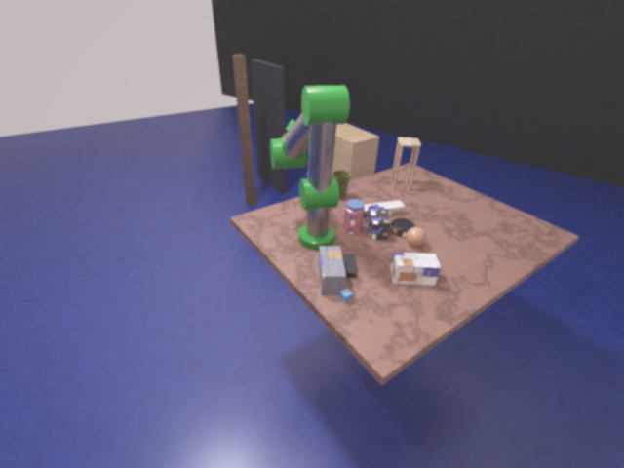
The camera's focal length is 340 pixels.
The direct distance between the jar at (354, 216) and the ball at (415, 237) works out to 0.22 m.
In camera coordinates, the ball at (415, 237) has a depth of 1.15 m.
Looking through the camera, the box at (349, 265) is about 1.07 m away.
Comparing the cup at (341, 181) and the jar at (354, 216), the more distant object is the cup.
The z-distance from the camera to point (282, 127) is 2.74 m.
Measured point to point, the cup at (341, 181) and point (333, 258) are 0.49 m apart.
